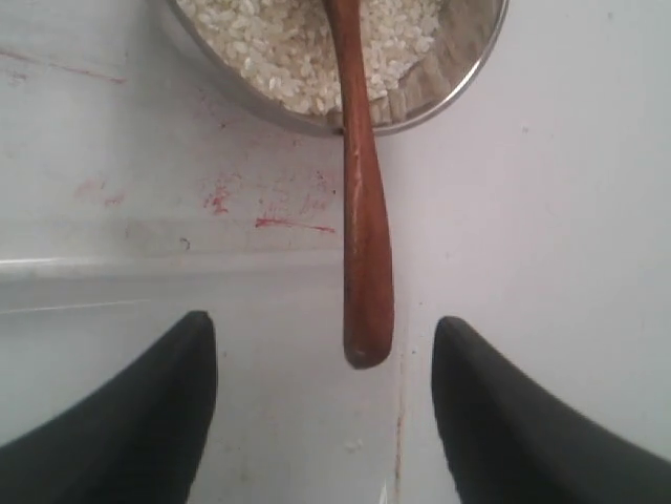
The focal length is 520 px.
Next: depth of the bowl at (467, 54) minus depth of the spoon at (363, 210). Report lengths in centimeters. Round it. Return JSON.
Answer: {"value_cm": 5}
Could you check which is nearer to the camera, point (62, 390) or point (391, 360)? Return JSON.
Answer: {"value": "point (62, 390)"}
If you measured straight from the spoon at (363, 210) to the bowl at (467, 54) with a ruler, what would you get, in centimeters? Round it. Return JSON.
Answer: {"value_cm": 9}
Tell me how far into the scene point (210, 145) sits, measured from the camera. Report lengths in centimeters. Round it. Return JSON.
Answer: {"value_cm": 22}
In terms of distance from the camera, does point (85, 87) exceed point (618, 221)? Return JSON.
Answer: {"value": false}
